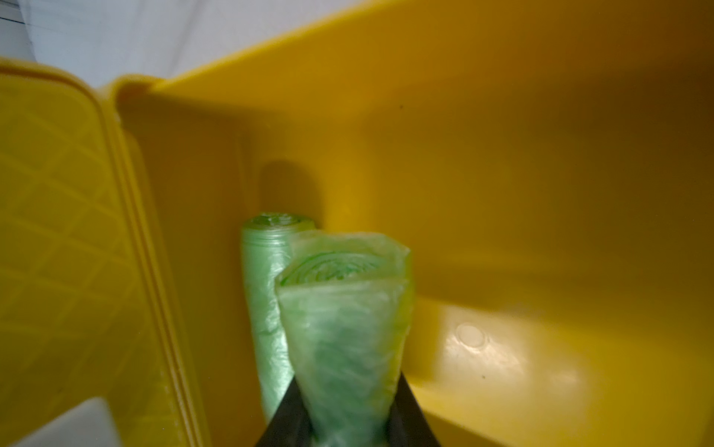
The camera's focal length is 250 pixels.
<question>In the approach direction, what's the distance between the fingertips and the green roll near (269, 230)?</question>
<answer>The green roll near (269, 230) is 2.9 cm ahead.</answer>
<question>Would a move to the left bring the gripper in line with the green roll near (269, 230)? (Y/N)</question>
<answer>Y</answer>
